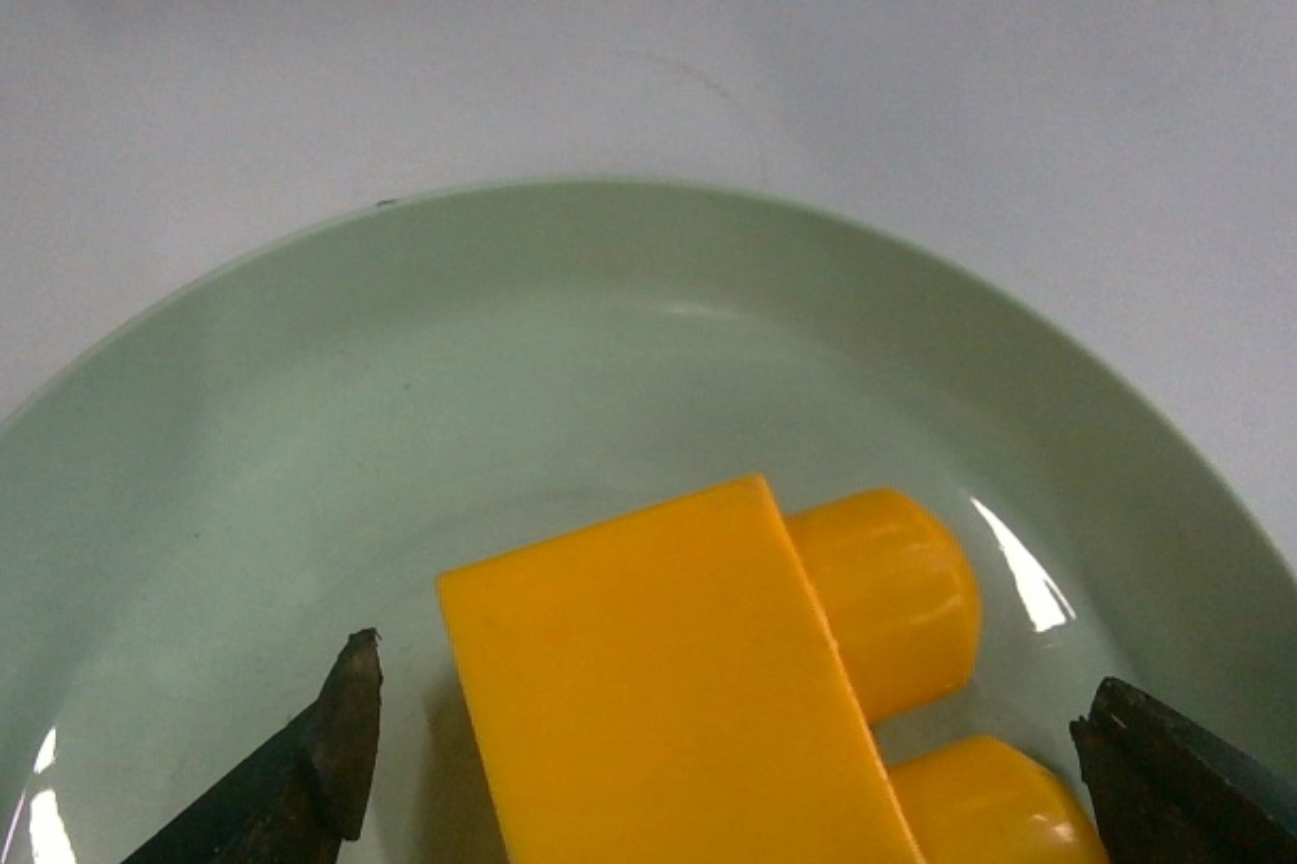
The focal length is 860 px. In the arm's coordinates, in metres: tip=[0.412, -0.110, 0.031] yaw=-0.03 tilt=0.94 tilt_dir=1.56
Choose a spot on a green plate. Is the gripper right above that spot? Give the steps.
Green plate: pixel (425, 385)
Spot straight below the gripper: (718, 726)
Error right in the picture: about -0.041 m
Error up in the picture: about 0.053 m
Picture right, in the arm's axes = (cos(yaw), sin(yaw)) = (cos(-0.03), sin(-0.03)) = (1.000, -0.030)
Picture up, in the arm's axes = (-sin(yaw), cos(yaw)) = (0.030, 1.000)
Move = error right * picture right + error up * picture up = -0.041 * (1.000, -0.030) + 0.053 * (0.030, 1.000) = (-0.039, 0.054) m
Goal = tip + move = (0.412, -0.110) + (-0.039, 0.054) = (0.373, -0.056) m
Length of the move = sqrt((-0.039)^2 + 0.054^2) = 0.067 m
Lined up (within 0.02 m)? 0.067 >= 0.02, so no
